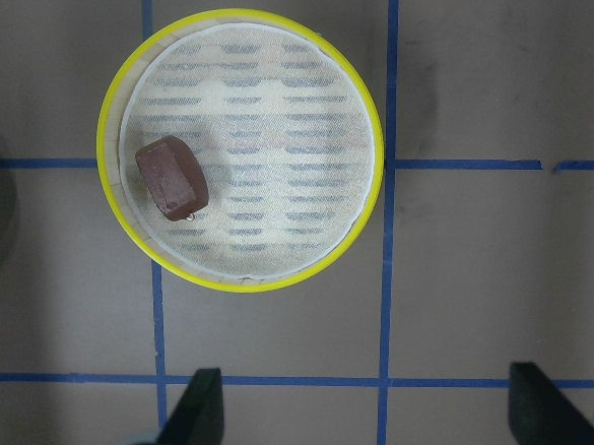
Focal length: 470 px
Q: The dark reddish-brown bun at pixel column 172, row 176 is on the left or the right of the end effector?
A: Left.
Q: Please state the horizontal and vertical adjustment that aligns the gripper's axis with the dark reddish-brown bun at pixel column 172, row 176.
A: 131 millimetres to the left, then 59 millimetres up.
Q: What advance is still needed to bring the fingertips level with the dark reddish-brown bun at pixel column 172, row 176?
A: 204 millimetres.
